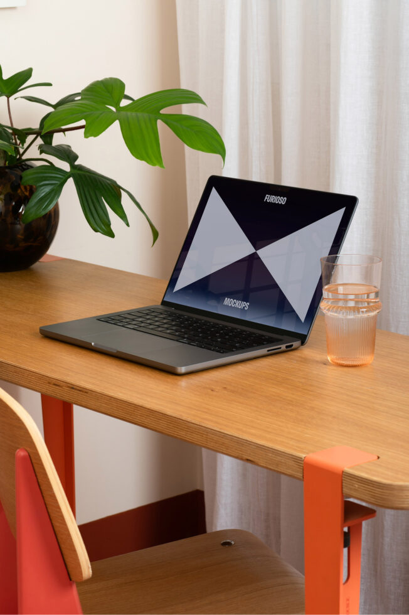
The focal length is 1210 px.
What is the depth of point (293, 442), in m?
1.301
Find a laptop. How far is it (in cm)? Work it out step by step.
Pixel: (230, 281)
Opposite edges: (117, 356), (355, 198)
Apparent size = √((355 - 117)² + (356 - 198)²) = 286 px
Real size ≈ 39.4 cm
Depth = focal length × real size / apparent size = 1210 × 39.4 / 286 = 166.7 cm
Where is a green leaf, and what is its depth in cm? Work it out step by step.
Pixel: (138, 118)
Opposite edges: (53, 111), (219, 135)
Apparent size = √((219 - 53)² + (135 - 111)²) = 168 px
Real size ≈ 23.7 cm
Depth = focal length × real size / apparent size = 1210 × 23.7 / 168 = 170.7 cm
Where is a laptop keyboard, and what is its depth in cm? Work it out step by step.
Pixel: (189, 329)
Opposite edges: (99, 318), (278, 343)
Apparent size = √((278 - 99)² + (343 - 318)²) = 181 px
Real size ≈ 24.6 cm
Depth = focal length × real size / apparent size = 1210 × 24.6 / 181 = 164.5 cm
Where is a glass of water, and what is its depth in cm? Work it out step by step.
Pixel: (350, 307)
Opposite edges: (350, 364), (351, 254)
Apparent size = √((351 - 350)² + (364 - 254)²) = 110 px
Real size ≈ 14.0 cm
Depth = focal length × real size / apparent size = 1210 × 14.0 / 110 = 154.0 cm
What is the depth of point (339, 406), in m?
1.395
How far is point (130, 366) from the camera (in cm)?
152.6
